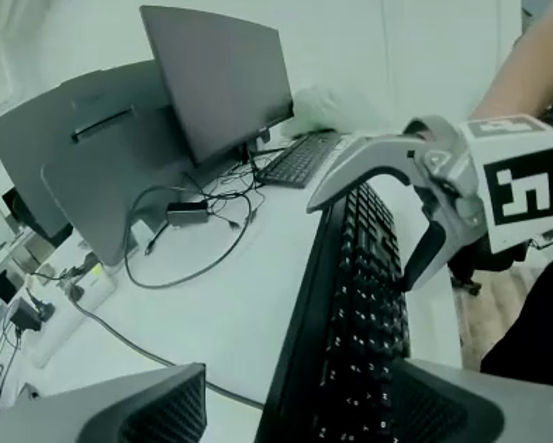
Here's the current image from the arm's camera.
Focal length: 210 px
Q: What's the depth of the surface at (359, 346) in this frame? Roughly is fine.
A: 12 cm
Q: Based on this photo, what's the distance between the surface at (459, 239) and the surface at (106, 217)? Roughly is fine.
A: 55 cm
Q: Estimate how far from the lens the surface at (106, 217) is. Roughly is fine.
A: 37 cm
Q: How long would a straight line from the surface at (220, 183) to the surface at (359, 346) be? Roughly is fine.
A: 62 cm
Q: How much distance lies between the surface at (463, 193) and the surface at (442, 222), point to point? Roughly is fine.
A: 5 cm
